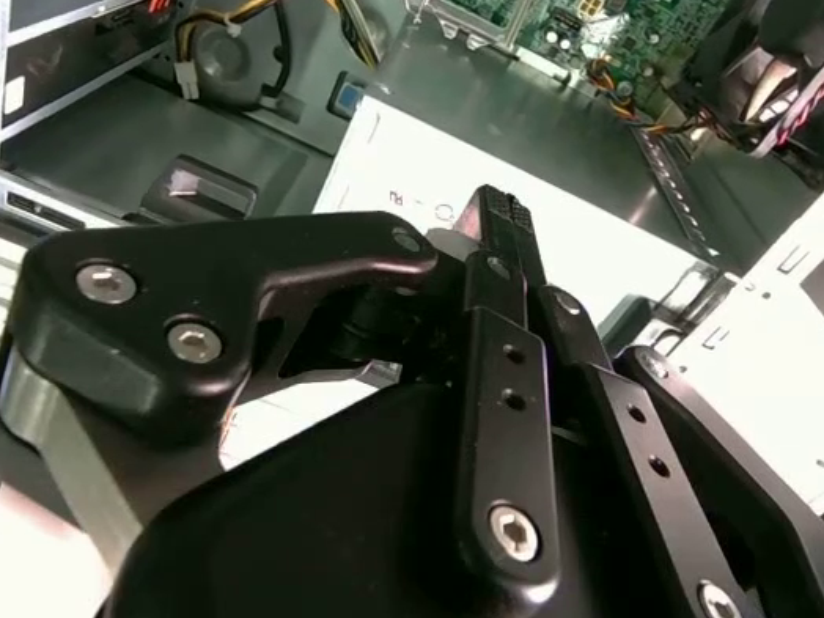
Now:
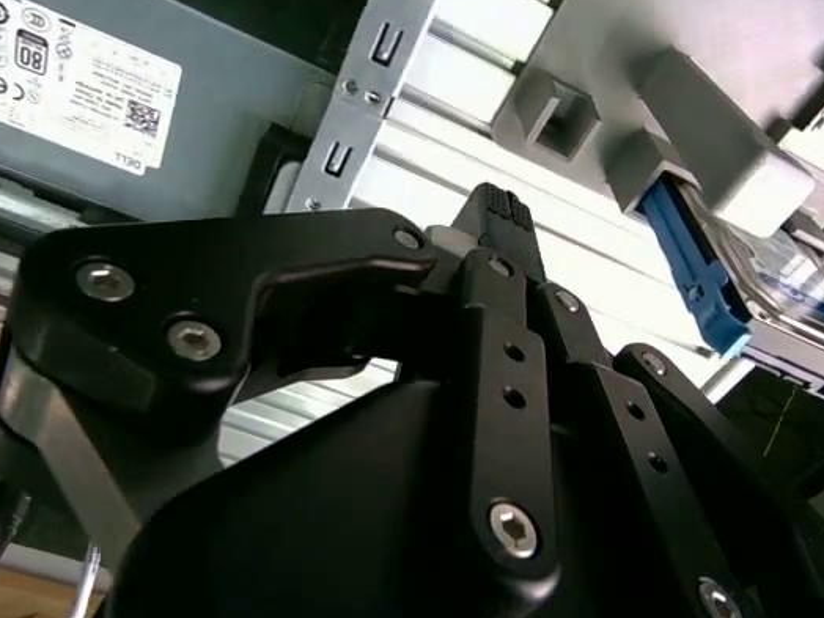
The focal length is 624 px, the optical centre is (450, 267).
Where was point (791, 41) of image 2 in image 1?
out of view
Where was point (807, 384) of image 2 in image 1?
out of view
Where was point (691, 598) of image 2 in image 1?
on the gripper
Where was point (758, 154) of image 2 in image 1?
out of view
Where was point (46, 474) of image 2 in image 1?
on the gripper
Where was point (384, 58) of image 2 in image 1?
[786, 269]
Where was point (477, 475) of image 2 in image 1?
on the gripper
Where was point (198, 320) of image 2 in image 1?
on the gripper
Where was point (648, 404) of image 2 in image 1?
on the gripper
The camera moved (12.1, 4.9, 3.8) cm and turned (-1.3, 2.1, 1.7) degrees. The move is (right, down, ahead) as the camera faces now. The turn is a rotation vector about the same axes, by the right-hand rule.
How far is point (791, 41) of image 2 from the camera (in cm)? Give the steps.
Same point in image 1: out of view, so can't triangulate
Estimated depth ~ 32.5 cm
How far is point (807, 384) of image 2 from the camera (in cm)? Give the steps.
Same point in image 1: out of view, so can't triangulate
Estimated depth ~ 26.1 cm
